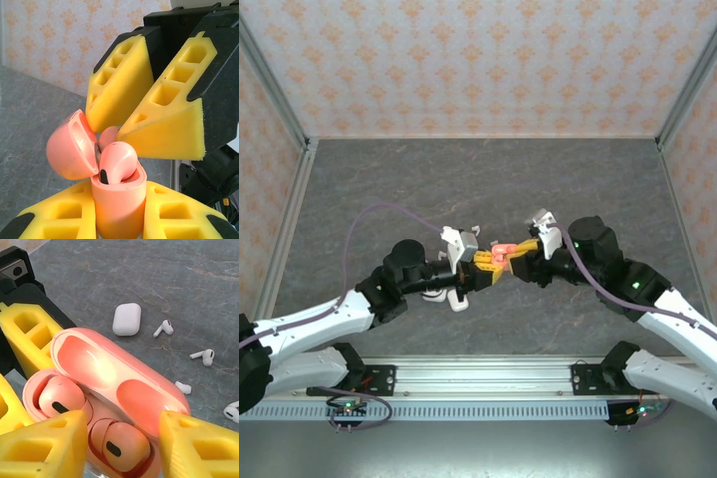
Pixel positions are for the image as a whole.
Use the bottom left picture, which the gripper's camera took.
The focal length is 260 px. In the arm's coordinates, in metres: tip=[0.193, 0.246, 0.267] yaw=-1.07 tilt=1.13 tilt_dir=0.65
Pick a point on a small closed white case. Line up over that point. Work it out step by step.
Small closed white case: pixel (126, 318)
Spot straight below the gripper: (123, 422)
Gap right in the image ≈ -0.062 m
Gap up in the image ≈ 0.235 m
Image right, in the arm's axes = (cos(yaw), sin(yaw)) = (cos(-1.07), sin(-1.07)) = (0.480, -0.877)
Image up, in the arm's axes = (-sin(yaw), cos(yaw)) = (0.877, 0.480)
Move = gap right * image right + gap up * image up = -0.062 * (0.480, -0.877) + 0.235 * (0.877, 0.480) = (0.176, 0.167) m
Goal = tip + move = (0.193, 0.246) + (0.176, 0.167) = (0.369, 0.413) m
Distance to move = sqrt(0.176^2 + 0.167^2) = 0.243 m
Already lined up (within 0.02 m)? 0.243 >= 0.02, so no
